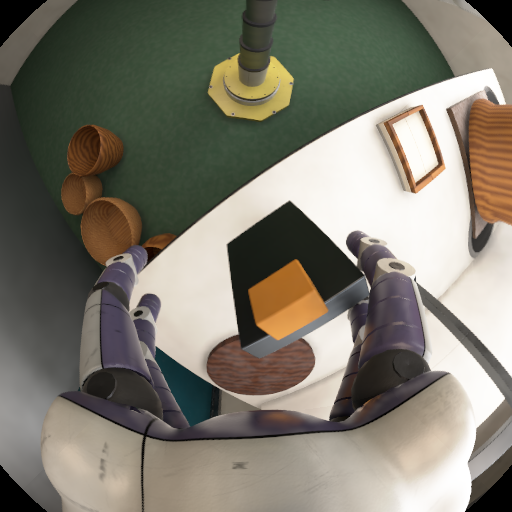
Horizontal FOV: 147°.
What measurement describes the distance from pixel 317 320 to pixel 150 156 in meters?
1.523

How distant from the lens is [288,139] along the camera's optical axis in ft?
3.976

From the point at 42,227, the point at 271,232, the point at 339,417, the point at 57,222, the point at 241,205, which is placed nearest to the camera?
the point at 339,417

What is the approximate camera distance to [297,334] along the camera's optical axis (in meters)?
0.174

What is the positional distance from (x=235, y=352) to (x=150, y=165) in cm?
134.6

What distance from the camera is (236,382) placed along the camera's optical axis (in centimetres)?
71.8

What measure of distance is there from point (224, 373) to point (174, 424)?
28.37 inches

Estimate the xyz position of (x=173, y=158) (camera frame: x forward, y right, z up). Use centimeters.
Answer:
(121.0, -58.4, 69.0)

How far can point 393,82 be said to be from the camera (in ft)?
3.174

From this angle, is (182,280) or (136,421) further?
(182,280)

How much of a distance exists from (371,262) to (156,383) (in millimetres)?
170

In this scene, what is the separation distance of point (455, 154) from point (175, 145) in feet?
5.203

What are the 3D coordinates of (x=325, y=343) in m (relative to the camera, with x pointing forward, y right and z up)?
(0.699, 0.273, -0.344)

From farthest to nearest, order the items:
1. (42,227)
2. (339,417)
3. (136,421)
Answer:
(42,227) > (339,417) > (136,421)

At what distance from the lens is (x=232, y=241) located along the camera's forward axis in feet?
1.075

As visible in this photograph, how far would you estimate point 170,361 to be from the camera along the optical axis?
1389 mm

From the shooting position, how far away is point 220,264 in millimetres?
535

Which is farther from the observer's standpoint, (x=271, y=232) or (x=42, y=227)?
(x=42, y=227)

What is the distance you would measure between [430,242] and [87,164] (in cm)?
208.7

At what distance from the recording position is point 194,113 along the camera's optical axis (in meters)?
1.091

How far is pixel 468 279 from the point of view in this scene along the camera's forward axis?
593 mm

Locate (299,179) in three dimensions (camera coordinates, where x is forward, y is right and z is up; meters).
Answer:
(0.458, 0.107, 0.188)

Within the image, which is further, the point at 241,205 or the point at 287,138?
the point at 287,138
